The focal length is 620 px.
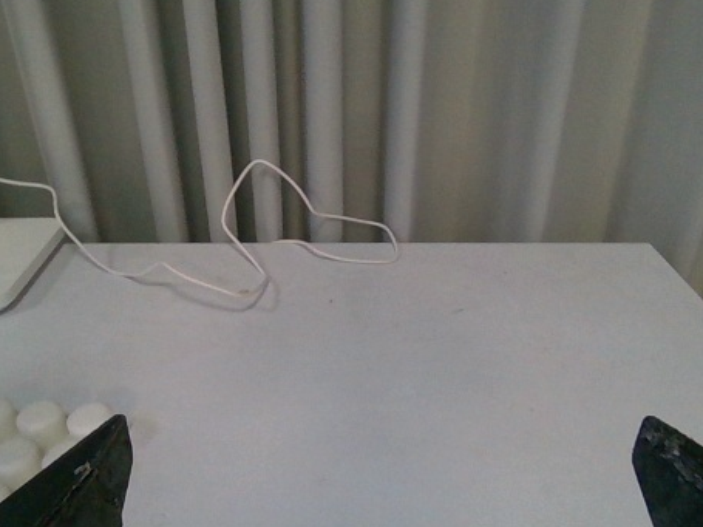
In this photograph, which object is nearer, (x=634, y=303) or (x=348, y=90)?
(x=634, y=303)

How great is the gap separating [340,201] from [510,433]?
309mm

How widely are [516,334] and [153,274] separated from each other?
1.034 ft

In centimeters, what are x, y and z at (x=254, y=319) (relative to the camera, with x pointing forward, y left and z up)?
(48.6, 7.8, -4.5)

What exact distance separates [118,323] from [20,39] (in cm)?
27.7

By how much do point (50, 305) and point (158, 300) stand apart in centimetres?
9.1

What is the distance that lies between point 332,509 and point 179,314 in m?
0.228

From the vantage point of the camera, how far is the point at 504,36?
572mm

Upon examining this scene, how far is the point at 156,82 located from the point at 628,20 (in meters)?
0.425

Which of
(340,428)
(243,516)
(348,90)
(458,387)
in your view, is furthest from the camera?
(348,90)

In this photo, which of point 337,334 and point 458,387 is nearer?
point 458,387

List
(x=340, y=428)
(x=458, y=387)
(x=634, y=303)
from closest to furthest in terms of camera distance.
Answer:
(x=340, y=428) → (x=458, y=387) → (x=634, y=303)

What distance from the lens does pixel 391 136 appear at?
0.590 metres

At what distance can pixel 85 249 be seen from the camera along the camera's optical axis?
585 mm

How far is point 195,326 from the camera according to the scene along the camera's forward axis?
476 millimetres

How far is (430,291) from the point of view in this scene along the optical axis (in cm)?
53.0

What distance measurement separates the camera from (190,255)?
0.579 m

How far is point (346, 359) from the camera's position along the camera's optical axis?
444 millimetres

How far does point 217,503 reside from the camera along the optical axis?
0.328 metres

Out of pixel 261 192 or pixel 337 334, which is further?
pixel 261 192

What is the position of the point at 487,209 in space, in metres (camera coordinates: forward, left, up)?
(0.653, -0.141, 0.056)

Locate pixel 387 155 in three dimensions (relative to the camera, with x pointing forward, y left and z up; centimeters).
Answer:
(60.1, -3.4, 10.3)

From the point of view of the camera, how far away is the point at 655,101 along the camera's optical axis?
602 mm
